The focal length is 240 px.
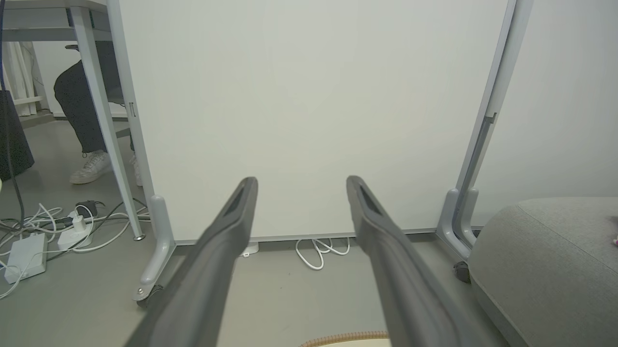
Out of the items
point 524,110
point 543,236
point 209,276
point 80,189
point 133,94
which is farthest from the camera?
point 80,189

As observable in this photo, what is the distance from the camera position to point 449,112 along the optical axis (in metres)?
0.71

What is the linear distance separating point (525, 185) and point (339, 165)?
2.394 ft

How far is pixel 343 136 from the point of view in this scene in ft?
2.30

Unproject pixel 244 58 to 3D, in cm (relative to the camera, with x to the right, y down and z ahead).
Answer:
(-16.1, -27.0, 59.0)

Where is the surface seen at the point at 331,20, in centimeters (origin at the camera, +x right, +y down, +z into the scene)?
(5.7, -36.0, 58.1)

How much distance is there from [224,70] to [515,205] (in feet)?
2.62

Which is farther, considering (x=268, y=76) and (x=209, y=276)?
(x=268, y=76)

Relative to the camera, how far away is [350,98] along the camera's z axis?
659mm

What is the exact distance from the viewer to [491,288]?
55.3 centimetres

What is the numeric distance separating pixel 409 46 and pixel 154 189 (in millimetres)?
828

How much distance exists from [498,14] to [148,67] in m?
0.93

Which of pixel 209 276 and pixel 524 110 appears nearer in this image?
pixel 209 276

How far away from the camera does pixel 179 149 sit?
659mm

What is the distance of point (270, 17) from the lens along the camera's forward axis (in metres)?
0.56

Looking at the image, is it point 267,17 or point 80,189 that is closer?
point 267,17

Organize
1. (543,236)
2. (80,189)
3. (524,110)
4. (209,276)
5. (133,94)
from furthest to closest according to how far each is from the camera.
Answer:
(80,189) > (524,110) > (133,94) > (543,236) > (209,276)

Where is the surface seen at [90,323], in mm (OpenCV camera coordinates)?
(-572, 412, 578)

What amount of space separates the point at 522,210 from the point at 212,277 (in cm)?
71.0

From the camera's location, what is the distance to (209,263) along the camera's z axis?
0.07 m

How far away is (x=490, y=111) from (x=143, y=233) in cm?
131.9

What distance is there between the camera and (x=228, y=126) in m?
0.65

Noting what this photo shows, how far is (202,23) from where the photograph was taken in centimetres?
55.1
